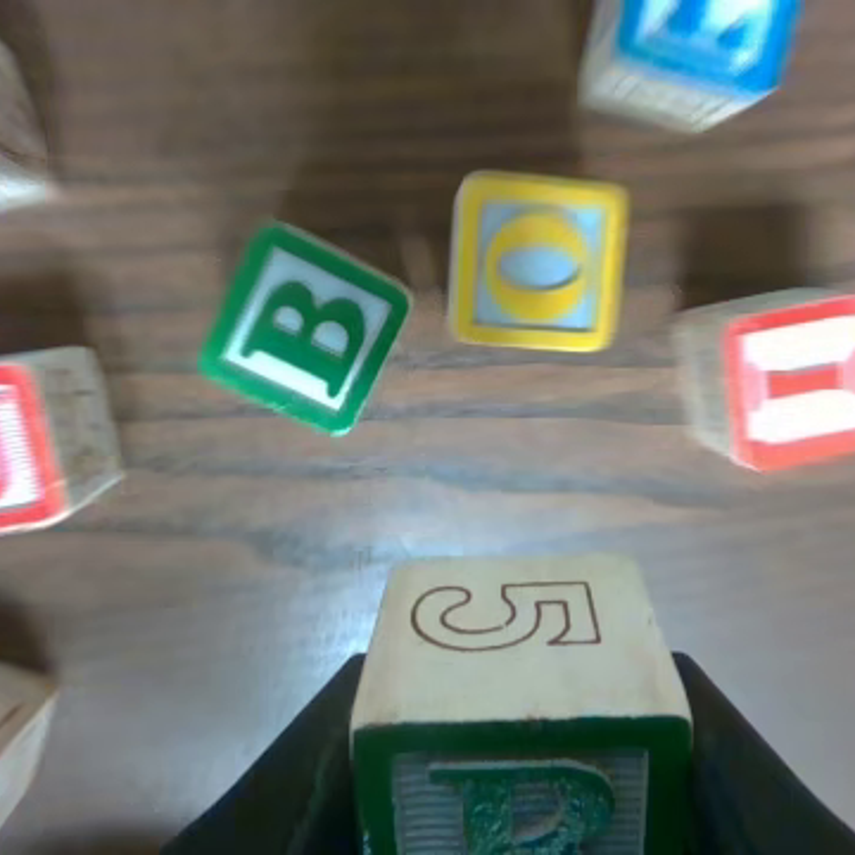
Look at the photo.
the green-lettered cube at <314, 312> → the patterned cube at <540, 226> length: 0.043m
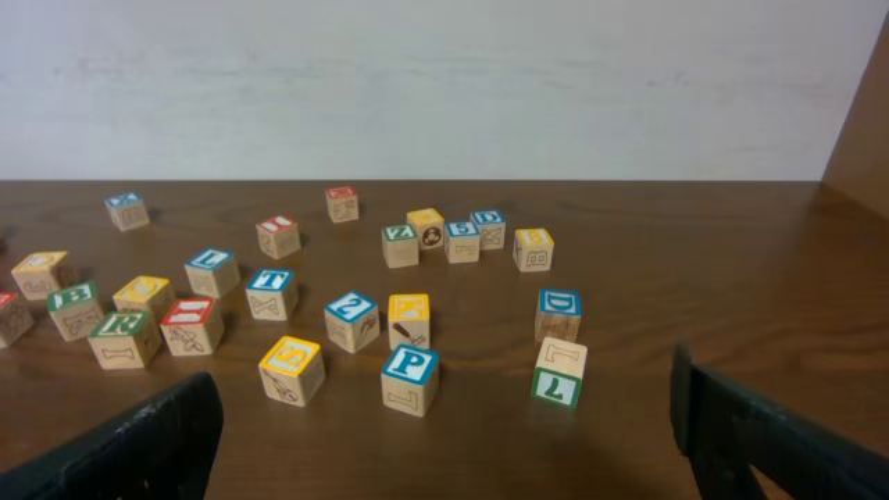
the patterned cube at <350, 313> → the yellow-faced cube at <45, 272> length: 0.271m
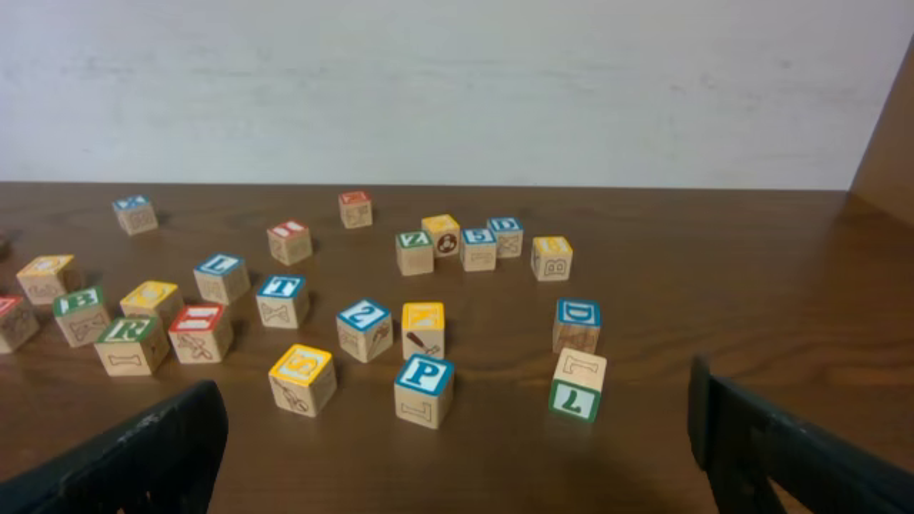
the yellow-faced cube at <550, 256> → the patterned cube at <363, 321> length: 0.185m
